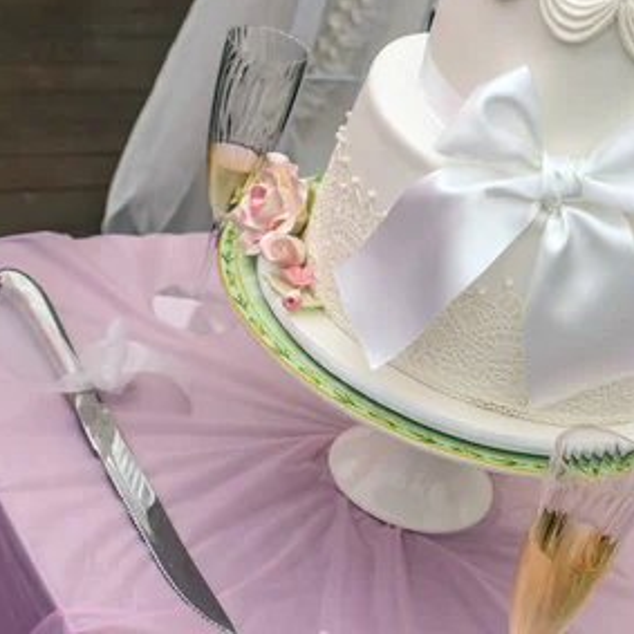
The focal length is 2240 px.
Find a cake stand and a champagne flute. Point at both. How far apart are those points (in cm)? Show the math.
Cake stand: at (424, 424), depth ≈ 130.2 cm
Champagne flute: at (236, 151), depth ≈ 139.6 cm
Difference in the image plane ≈ 20.3 cm
Depth difference = 139.6 - 130.2 = 9.4 cm
Distance = √(difference in the image plane² + depth difference²) = √(20.3² + 9.4²) = 22.4 cm
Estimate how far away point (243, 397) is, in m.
1.47
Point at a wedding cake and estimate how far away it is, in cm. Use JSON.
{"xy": [599, 57], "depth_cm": 128.0}
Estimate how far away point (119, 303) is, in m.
1.50
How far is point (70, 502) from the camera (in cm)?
130.5
